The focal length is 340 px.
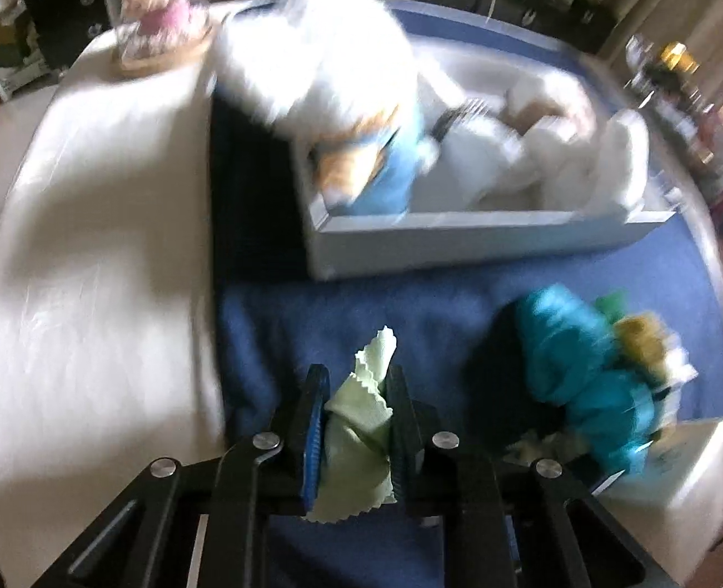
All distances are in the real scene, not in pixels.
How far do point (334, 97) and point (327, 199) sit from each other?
4.2cm

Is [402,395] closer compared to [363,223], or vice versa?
[402,395]

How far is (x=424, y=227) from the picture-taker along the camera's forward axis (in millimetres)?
142

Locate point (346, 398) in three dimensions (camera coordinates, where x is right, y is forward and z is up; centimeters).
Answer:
(-0.4, 10.0, -3.1)

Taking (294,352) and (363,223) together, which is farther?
(294,352)

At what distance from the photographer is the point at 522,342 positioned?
181mm

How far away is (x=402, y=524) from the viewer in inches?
5.36

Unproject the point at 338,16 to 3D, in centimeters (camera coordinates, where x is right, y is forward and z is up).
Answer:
(-0.8, 9.7, 10.4)

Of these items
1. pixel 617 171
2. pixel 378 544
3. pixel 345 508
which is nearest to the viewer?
pixel 345 508

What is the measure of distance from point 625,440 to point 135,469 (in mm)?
257

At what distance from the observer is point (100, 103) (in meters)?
0.205

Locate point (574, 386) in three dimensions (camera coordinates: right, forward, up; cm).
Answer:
(11.0, 14.7, -4.7)

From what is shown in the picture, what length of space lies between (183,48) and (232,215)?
0.688ft

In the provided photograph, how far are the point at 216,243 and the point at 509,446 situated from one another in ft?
0.632

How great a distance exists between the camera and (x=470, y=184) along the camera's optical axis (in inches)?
7.67

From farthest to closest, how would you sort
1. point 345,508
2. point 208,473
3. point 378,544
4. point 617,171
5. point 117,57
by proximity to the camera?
point 117,57
point 617,171
point 378,544
point 345,508
point 208,473

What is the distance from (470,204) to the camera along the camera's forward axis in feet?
0.681

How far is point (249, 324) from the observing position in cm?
15.7

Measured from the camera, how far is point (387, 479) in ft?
0.312

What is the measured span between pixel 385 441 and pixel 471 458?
31 mm

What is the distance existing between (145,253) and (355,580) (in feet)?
0.670

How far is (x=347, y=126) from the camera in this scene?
4.75 inches

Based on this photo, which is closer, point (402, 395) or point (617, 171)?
point (402, 395)
